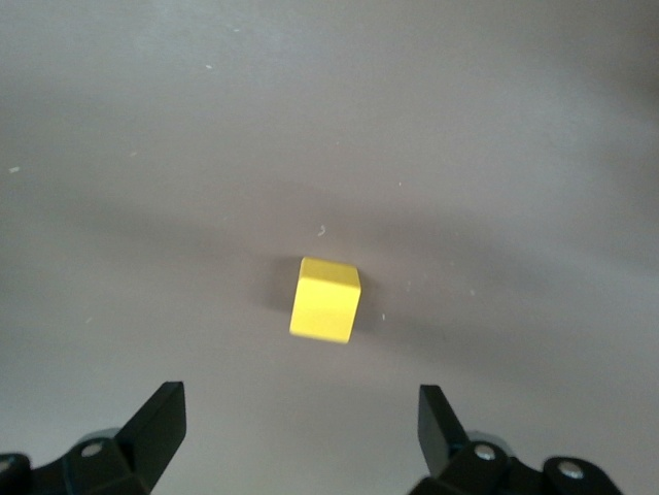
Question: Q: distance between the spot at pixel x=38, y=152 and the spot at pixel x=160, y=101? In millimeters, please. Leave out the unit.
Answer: 116

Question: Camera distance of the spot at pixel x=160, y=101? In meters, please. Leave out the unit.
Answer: 0.318

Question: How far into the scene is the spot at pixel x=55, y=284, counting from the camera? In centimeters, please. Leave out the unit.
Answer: 37.0

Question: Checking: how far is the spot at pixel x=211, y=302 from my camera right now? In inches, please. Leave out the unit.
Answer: 14.7

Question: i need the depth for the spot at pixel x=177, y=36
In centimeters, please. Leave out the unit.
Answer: 30.3

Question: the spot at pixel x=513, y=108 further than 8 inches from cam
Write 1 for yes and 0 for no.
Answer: 1

